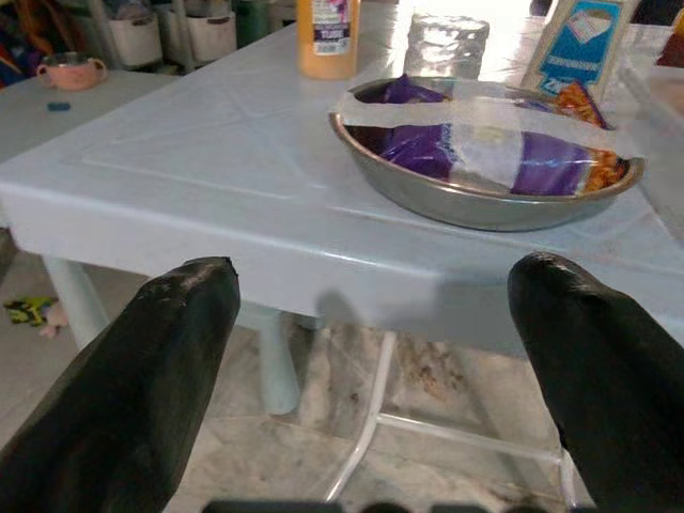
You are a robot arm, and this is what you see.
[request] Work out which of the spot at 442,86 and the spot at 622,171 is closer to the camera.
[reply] spot at 622,171
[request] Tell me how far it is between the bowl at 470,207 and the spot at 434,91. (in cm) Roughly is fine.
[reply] 11
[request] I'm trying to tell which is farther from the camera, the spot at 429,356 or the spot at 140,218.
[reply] spot at 429,356
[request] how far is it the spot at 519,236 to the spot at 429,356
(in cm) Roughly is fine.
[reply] 86
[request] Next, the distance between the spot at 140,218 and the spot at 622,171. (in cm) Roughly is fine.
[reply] 24
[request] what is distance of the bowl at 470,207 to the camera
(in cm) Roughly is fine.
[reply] 20
